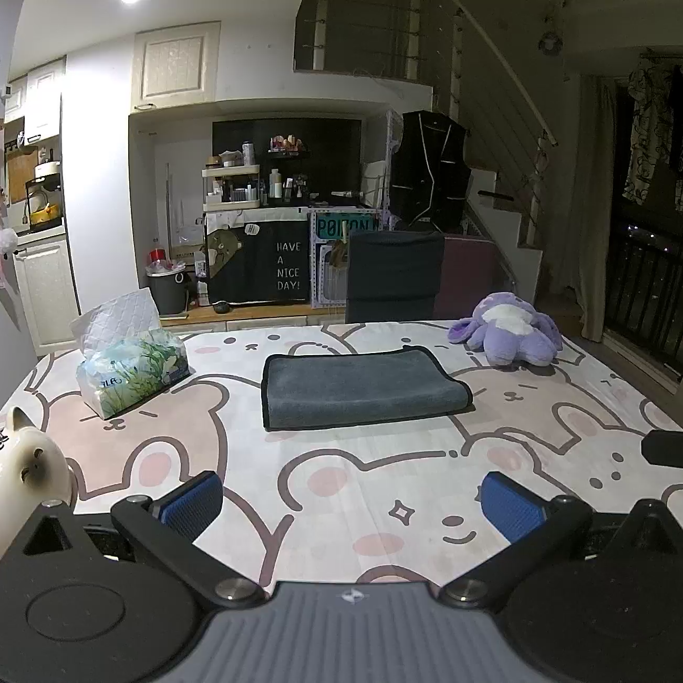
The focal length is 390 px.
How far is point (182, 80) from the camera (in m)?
1.438
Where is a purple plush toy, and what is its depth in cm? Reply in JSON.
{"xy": [505, 326], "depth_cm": 70.1}
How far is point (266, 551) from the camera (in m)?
0.347
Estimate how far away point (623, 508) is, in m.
0.388
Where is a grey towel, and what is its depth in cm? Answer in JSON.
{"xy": [307, 392], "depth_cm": 57.3}
